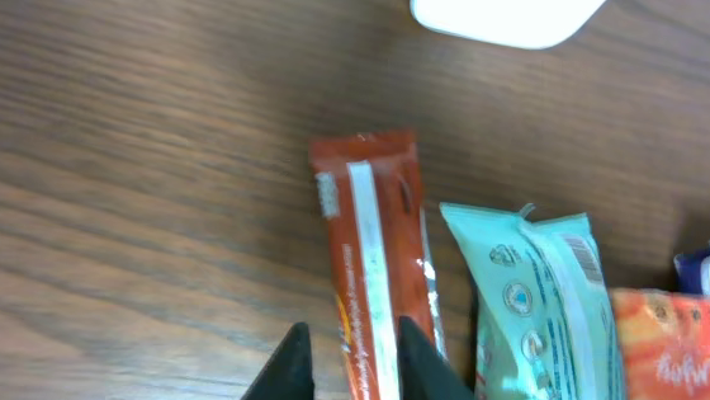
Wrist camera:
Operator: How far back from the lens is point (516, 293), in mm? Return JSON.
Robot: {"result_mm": 163}
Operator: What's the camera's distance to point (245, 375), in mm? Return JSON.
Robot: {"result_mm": 169}
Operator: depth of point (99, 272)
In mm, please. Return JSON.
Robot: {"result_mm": 165}
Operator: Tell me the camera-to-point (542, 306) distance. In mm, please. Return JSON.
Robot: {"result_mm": 161}
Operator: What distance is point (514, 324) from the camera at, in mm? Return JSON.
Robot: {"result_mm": 158}
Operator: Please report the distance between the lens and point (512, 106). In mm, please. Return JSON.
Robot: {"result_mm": 224}
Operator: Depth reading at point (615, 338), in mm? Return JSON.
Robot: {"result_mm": 169}
